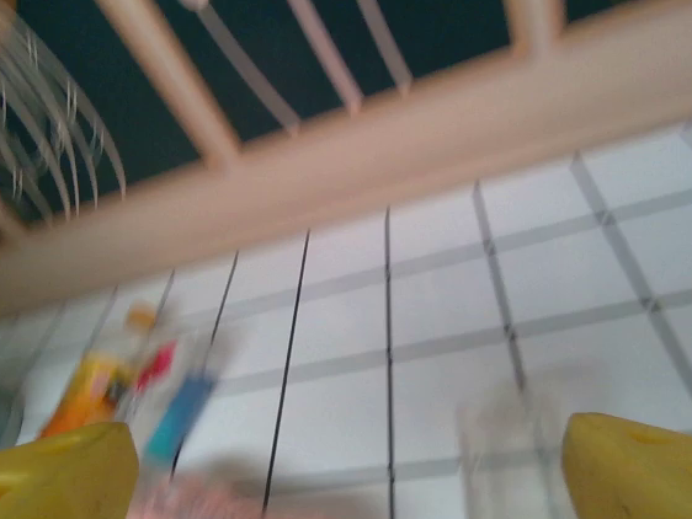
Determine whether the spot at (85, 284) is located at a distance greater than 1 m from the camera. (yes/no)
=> No
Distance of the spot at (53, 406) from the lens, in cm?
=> Around 54.4 cm
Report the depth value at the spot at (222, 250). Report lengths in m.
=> Around 0.643 m
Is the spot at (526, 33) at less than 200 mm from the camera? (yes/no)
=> No
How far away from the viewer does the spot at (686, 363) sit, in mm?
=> Around 315 mm
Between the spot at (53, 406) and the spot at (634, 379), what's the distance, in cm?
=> Around 57.8 cm
